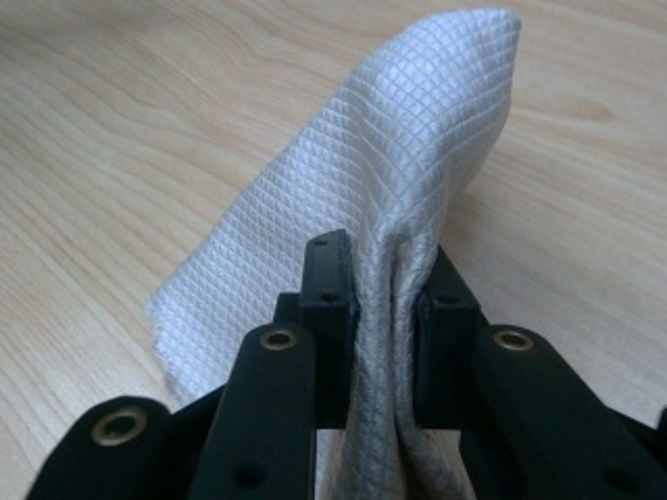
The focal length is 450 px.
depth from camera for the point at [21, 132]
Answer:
204 mm
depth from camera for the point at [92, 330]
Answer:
152 mm
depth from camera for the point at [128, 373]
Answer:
143 mm
